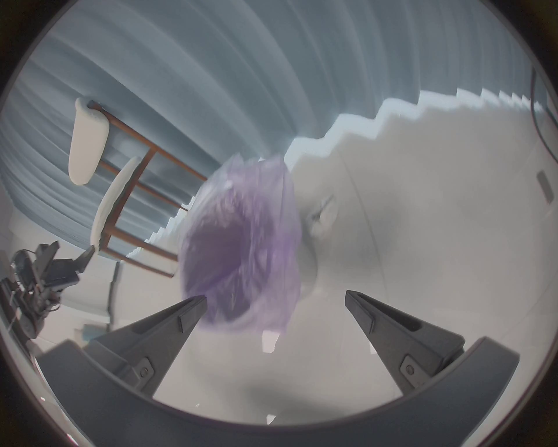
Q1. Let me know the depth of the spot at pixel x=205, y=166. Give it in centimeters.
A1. 62.8 centimeters.

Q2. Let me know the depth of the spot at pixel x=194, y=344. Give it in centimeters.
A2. 46.1 centimeters.

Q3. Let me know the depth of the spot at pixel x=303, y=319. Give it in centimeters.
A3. 32.8 centimeters.

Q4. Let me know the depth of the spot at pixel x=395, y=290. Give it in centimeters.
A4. 24.6 centimeters.

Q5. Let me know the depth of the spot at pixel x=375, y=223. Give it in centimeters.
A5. 33.1 centimeters.

